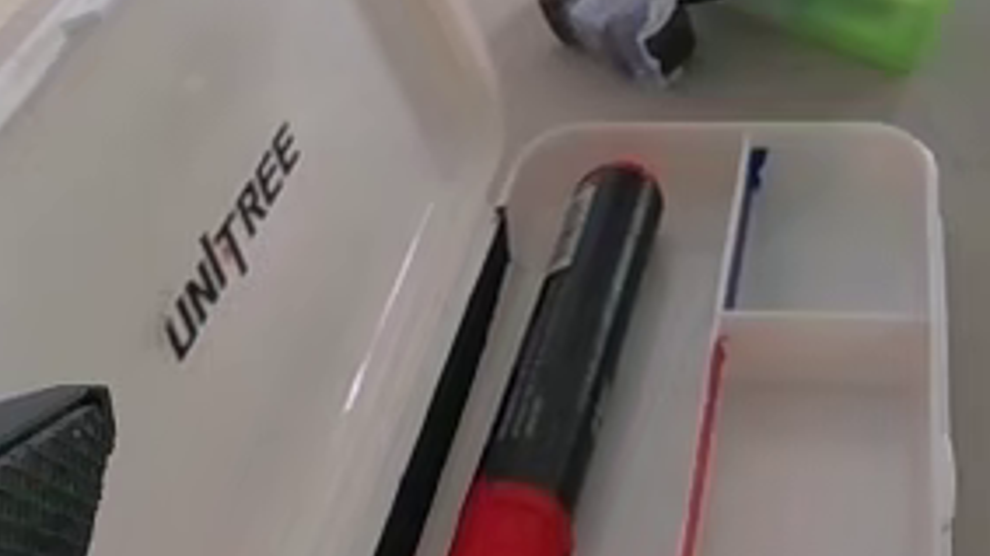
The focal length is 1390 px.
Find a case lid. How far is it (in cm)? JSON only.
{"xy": [211, 208], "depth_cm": 20.5}
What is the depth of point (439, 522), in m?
0.23
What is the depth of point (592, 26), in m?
0.33
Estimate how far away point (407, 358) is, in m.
0.25
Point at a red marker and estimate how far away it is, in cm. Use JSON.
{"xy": [512, 540], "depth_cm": 21.0}
